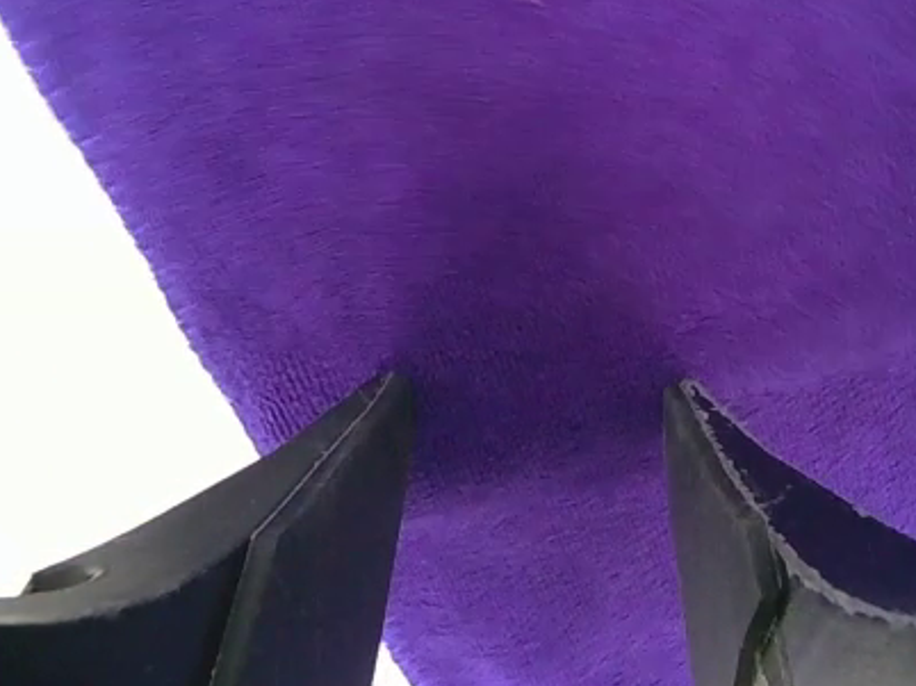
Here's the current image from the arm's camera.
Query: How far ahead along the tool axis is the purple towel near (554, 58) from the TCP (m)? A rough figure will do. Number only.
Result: 0.02
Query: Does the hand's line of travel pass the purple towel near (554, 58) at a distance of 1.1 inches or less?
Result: No.
